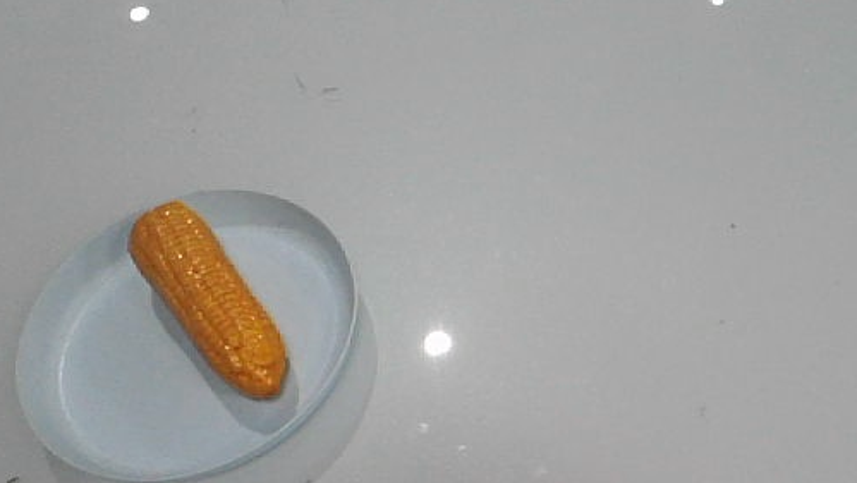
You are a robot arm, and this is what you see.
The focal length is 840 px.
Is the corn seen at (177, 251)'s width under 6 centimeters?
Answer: Yes.
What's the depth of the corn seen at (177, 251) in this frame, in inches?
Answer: 17.7 inches.
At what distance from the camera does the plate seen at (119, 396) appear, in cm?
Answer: 45.8 centimeters.
